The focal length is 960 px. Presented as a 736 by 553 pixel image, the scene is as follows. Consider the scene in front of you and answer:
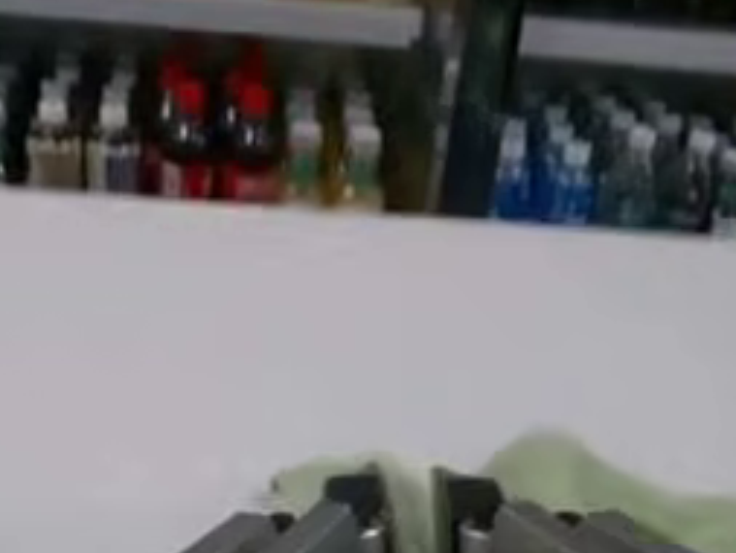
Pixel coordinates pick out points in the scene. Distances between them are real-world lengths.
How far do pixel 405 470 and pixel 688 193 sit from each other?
104.7 cm

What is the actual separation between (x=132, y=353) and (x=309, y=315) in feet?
0.20

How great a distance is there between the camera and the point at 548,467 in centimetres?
27.4

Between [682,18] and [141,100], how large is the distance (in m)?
0.66

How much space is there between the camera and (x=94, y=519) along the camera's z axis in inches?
9.16

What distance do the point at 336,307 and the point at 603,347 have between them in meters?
0.09

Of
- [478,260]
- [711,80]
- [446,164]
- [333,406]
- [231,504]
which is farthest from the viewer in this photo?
[711,80]

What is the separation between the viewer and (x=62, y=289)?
0.32 metres

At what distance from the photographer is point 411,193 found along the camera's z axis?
1.12m

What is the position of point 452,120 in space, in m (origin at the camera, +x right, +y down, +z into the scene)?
(0.091, -0.169, 1.044)

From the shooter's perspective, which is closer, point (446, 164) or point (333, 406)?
point (333, 406)

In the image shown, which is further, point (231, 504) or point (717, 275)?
point (717, 275)

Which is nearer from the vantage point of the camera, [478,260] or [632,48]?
[478,260]

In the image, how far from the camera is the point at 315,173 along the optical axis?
1.15 meters

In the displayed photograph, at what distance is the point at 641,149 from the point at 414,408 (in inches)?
38.71

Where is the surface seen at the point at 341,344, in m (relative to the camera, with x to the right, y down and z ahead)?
(-0.009, 0.022, 0.313)

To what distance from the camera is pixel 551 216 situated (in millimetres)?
1209

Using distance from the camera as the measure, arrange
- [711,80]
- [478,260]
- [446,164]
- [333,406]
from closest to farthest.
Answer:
[333,406] < [478,260] < [446,164] < [711,80]

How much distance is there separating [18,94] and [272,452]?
1009 millimetres

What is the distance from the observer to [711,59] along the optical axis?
3.744ft

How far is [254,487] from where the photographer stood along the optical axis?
0.823 ft

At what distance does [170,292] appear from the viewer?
0.33 m

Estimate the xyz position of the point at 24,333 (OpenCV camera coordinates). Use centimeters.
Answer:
(-10.7, 1.8, 29.7)
